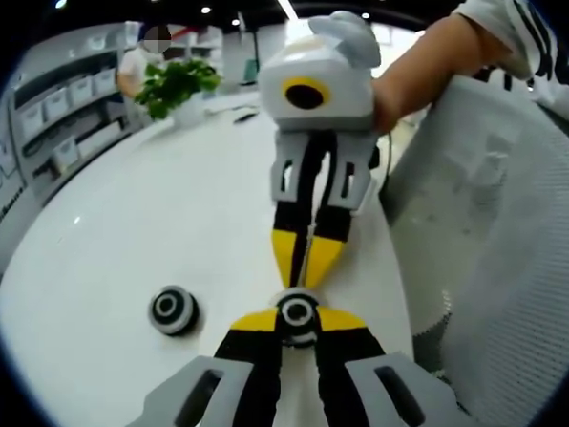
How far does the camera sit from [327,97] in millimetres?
105

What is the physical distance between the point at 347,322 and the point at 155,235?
0.23 meters

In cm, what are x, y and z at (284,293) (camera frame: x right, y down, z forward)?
(0.0, 5.6, 13.5)

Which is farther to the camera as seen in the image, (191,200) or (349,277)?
(191,200)

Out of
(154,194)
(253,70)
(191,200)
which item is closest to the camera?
(191,200)

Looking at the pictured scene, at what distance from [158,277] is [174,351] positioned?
0.264ft

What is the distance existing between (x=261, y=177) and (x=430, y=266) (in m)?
0.25

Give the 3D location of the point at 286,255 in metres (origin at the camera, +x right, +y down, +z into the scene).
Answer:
(0.002, 0.031, 0.147)

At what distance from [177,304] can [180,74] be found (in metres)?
0.77

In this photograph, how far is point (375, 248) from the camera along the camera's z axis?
180 mm

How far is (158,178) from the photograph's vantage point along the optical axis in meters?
0.35

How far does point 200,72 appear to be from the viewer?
583 millimetres

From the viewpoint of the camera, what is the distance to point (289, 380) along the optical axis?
0.324 ft

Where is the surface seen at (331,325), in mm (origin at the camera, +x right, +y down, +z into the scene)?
(22, 54, 86)

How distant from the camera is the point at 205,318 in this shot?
13.7 centimetres

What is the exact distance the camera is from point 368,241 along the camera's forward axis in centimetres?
18.8

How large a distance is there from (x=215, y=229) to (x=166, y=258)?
0.07 metres

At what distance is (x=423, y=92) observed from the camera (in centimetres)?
16.0

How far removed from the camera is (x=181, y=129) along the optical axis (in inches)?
26.82

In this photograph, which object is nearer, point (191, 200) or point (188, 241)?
point (188, 241)

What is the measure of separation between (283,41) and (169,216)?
461.8 centimetres

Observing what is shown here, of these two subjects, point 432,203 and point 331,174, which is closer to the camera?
point 331,174

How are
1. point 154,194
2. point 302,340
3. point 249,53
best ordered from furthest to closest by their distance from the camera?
point 249,53, point 154,194, point 302,340
